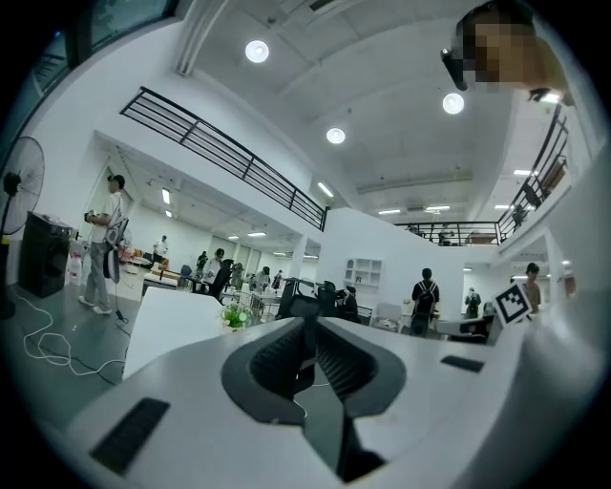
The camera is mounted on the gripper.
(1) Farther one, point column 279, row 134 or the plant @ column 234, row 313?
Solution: Point column 279, row 134.
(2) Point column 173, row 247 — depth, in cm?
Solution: 468.8 centimetres.
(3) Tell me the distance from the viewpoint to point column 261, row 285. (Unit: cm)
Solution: 351.1 centimetres.
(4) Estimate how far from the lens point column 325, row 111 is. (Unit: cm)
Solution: 356.9 centimetres.
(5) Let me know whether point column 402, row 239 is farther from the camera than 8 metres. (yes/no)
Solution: No.
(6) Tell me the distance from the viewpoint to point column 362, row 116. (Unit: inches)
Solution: 136.9 inches.
